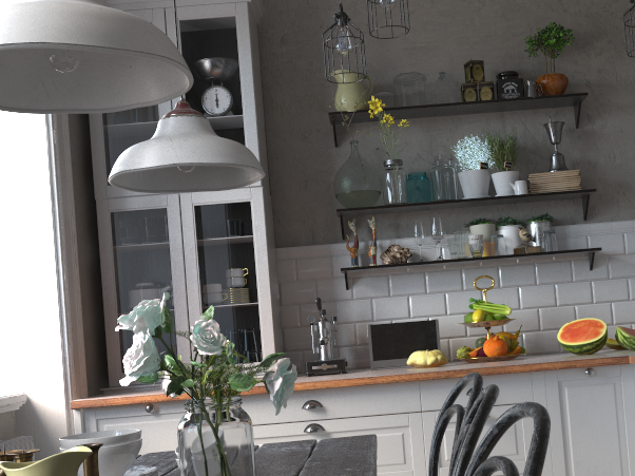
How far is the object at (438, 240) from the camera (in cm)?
471.5
